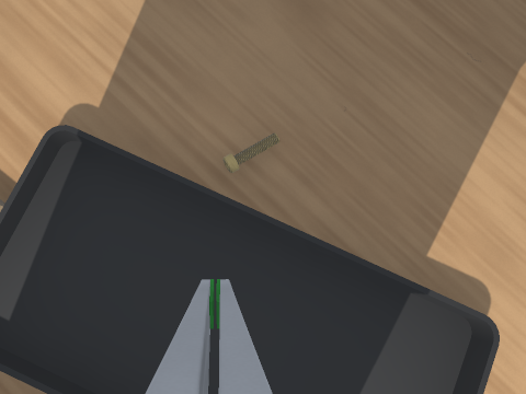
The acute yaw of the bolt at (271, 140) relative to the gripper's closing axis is 30 deg.
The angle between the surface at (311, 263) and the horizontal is 0 deg.
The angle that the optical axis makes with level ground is 78 deg.
